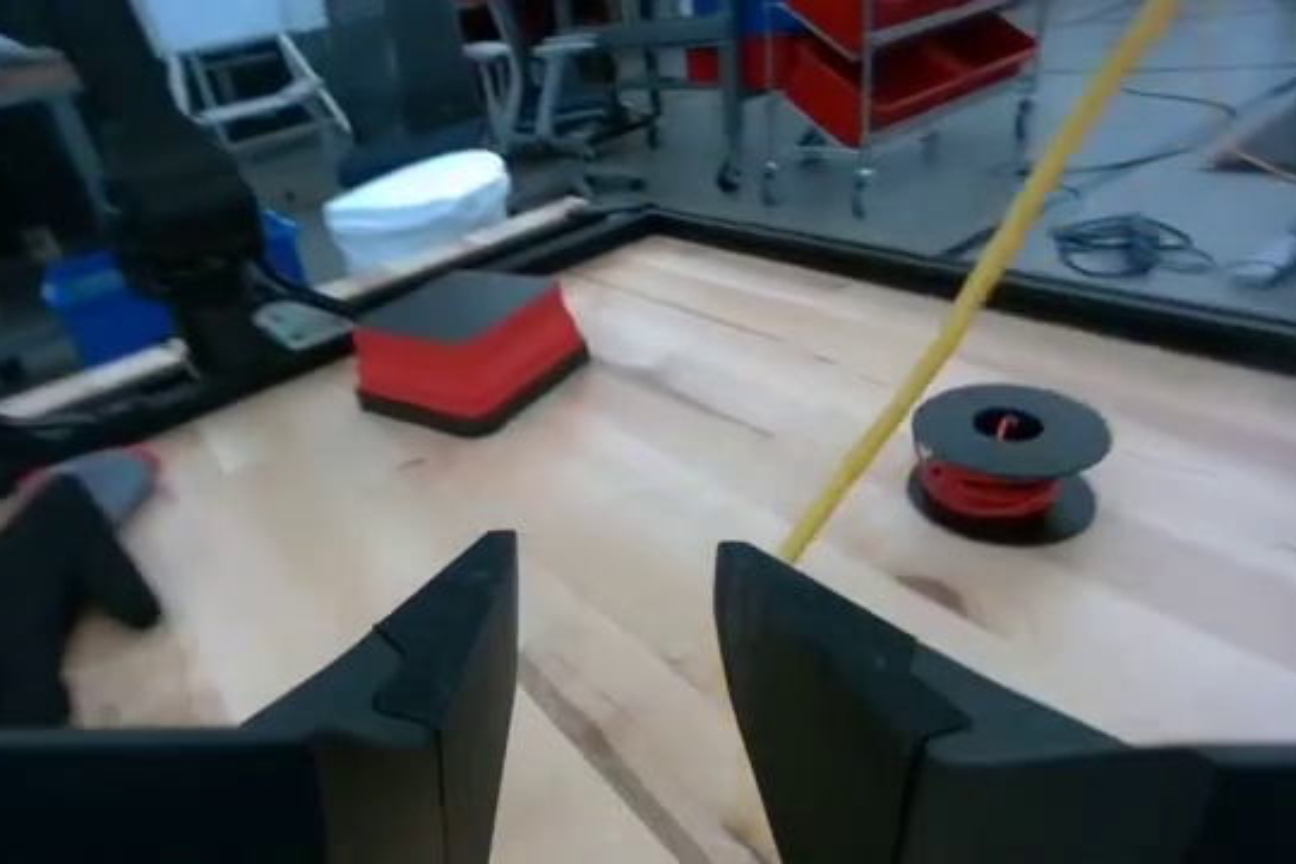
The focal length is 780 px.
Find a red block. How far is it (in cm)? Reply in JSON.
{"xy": [469, 344], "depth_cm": 41.9}
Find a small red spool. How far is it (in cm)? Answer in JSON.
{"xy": [1006, 457], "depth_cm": 28.3}
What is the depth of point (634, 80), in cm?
358.7
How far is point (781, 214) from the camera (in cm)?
298.6
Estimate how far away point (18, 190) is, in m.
2.45
